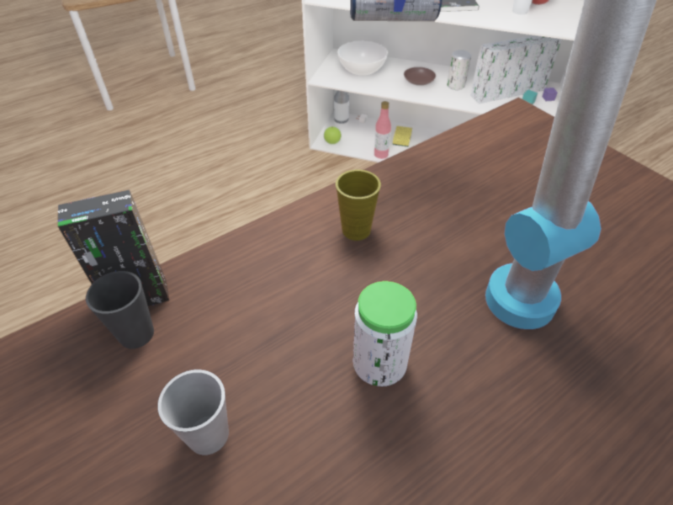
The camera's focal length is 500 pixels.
the depth at the box at x=113, y=241 in cm? Answer in JSON.
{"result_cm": 62.8}
Any idea how far the jar at x=384, y=332 is from the cup at x=194, y=409 in cm? Answer in JSON.
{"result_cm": 24.8}
Compute the depth of pixel x=140, y=263 in camera coordinates. Give it in cm. Answer in JSON.
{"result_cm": 66.9}
What distance separates the cup at x=194, y=409 from the camera in cm? Answer in JSON.
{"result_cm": 59.7}
distance the box at x=113, y=241 and pixel x=140, y=263
Give it in cm. Answer in JSON.
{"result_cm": 5.4}
I want the one farther from the camera, the jar at x=384, y=332 or pixel x=375, y=189. Answer in JSON.
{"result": "pixel x=375, y=189"}
Could you estimate how far pixel x=571, y=172 is from the camera in cm? Answer in JSON.
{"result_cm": 53.8}
